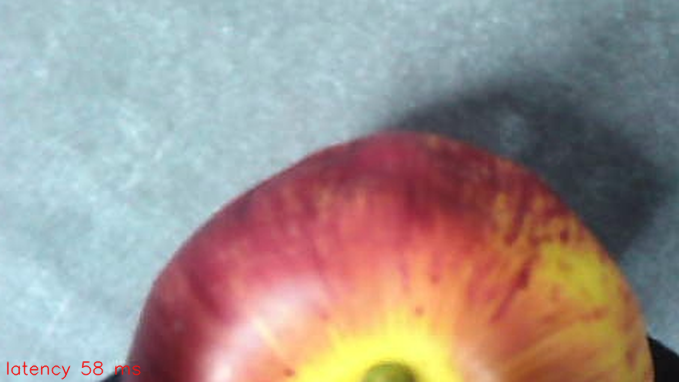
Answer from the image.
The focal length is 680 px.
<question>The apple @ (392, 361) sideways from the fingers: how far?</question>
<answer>Left: 0.1 inches</answer>
